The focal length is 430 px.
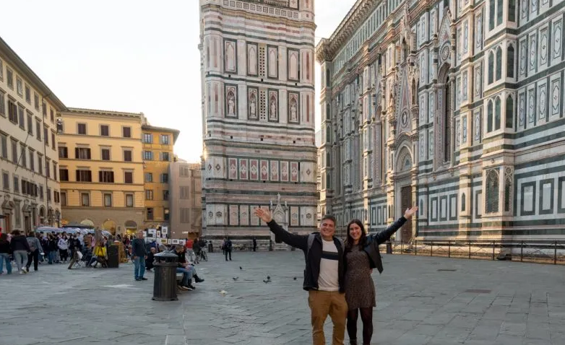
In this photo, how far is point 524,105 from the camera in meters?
21.5

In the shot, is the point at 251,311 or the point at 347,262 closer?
the point at 347,262

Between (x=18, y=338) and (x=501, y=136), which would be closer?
(x=18, y=338)

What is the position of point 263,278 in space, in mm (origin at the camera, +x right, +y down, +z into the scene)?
(-643, 3537, 14353)

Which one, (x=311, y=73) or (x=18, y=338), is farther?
(x=311, y=73)

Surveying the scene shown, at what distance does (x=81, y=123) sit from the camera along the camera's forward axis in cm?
5307

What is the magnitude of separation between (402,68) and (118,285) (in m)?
27.8

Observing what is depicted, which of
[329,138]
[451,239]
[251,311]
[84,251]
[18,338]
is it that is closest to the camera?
[18,338]

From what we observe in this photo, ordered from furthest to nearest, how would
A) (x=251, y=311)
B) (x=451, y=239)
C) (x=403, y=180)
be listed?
(x=403, y=180) > (x=451, y=239) > (x=251, y=311)

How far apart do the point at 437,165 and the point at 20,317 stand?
2605 centimetres

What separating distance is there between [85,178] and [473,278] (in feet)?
163

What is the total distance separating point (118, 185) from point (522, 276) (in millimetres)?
49080

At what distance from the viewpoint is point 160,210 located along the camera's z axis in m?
61.0

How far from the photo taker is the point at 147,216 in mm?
60187

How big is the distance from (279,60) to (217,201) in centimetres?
1476

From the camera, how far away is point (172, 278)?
9.39m

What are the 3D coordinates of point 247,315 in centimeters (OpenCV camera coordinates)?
(-64, 261, 781)

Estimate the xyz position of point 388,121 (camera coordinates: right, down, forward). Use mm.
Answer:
(8618, -4155, 35115)

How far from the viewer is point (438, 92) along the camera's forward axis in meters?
28.7

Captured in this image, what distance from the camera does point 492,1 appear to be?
75.8ft

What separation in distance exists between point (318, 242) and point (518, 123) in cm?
2075

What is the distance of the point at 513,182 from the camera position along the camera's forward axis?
21.9 metres

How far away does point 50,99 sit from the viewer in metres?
44.9
